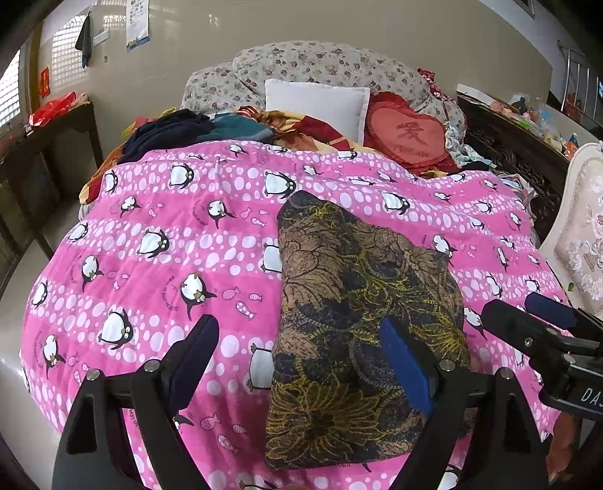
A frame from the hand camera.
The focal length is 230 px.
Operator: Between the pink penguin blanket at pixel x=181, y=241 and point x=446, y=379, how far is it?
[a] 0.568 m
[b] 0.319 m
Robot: b
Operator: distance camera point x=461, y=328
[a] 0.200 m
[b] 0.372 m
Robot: a
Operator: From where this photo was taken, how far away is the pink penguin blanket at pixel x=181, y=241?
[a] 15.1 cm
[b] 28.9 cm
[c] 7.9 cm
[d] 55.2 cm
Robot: b
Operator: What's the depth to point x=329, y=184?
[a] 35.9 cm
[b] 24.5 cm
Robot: a
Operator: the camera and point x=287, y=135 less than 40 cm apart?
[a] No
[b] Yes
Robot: a
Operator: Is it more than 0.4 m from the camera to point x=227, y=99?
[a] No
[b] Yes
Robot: b
